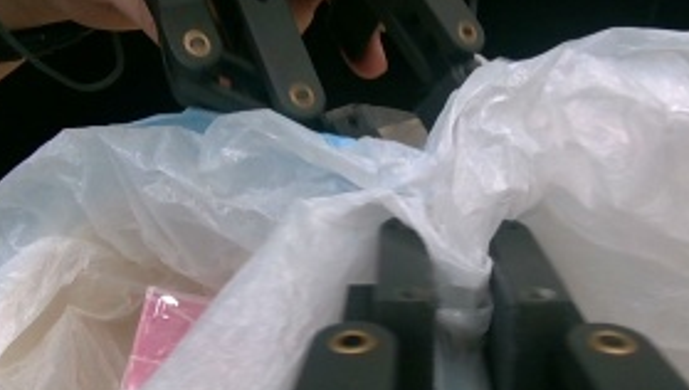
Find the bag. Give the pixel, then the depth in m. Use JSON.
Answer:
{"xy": [626, 176], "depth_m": 0.103}

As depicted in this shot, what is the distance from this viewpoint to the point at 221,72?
0.397ft

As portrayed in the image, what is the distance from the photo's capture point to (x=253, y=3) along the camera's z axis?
0.388 ft

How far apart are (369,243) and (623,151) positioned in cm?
5.6

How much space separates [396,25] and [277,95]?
0.177ft

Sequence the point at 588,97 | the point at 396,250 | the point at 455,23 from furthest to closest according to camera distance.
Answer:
the point at 455,23 → the point at 588,97 → the point at 396,250

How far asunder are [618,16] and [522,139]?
133.0cm

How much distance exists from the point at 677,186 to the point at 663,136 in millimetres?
11

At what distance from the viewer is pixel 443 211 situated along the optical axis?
91mm

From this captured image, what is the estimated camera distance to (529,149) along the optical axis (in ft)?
0.325

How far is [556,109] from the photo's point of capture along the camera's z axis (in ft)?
0.351

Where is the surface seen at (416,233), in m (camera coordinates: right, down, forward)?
(0.012, 0.007, 0.091)

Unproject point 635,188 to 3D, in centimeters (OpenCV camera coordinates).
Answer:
(5.9, -0.1, 10.3)

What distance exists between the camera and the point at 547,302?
0.241 ft

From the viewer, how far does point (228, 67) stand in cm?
12.2

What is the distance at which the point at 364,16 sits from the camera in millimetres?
182

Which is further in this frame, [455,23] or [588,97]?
[455,23]
